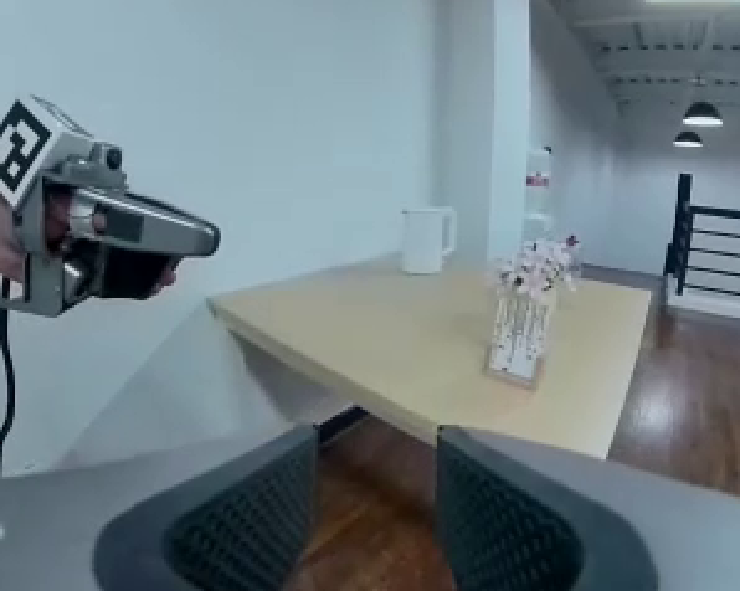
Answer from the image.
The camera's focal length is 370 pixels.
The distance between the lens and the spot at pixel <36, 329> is 730 millimeters.
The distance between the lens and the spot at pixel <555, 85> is 2877 millimeters.
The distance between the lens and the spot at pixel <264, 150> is 1069 millimeters.
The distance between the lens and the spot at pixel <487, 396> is 600 millimeters.
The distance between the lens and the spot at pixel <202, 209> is 978 millimeters.
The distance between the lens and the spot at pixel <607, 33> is 3195 millimeters.
